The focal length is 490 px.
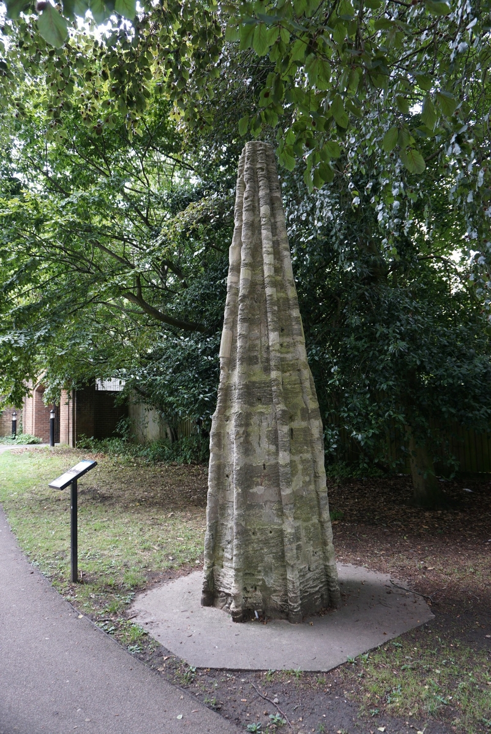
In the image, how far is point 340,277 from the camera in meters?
8.22

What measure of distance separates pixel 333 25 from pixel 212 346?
268 inches

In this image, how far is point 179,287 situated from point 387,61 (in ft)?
33.9

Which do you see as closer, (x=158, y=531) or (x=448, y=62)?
(x=448, y=62)

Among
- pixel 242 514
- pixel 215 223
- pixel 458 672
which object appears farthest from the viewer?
pixel 215 223

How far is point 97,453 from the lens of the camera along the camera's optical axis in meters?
18.5

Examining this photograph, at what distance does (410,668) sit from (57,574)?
4105 mm

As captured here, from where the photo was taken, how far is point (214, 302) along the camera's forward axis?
998cm

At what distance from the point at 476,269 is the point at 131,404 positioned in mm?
18045

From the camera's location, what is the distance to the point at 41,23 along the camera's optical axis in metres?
2.01

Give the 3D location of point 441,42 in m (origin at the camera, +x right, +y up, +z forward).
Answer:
(1.63, 2.70, 4.09)

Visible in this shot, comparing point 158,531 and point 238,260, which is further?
point 158,531

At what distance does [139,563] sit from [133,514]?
10.0 feet

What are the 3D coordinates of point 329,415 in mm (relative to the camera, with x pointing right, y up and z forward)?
(1436, -836, 8453)

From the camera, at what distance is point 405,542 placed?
7188 millimetres

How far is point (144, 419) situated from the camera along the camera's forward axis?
63.8 ft

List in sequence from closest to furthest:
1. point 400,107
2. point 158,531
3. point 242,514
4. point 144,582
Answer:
point 400,107
point 242,514
point 144,582
point 158,531

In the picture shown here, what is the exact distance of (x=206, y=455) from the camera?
1520cm

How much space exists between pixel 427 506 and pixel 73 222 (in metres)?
8.45

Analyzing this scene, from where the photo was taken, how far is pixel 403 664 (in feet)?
12.1

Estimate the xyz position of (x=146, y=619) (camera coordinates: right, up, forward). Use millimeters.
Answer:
(-916, -2326, 4531)

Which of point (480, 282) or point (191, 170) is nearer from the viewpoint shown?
point (480, 282)

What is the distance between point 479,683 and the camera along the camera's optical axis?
11.3 ft
